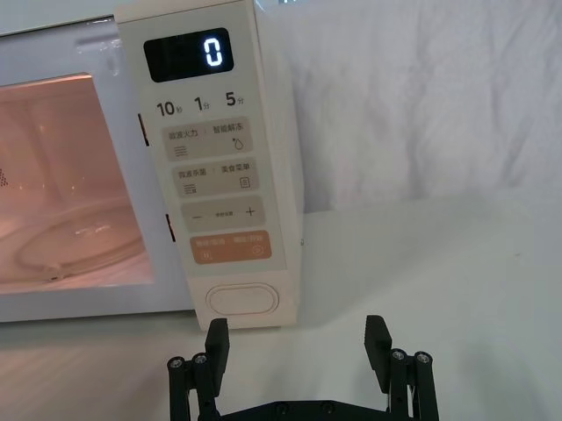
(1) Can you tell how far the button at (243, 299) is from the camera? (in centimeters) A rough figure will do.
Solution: 27 centimeters
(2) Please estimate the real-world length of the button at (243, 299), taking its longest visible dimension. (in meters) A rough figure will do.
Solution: 0.06 meters
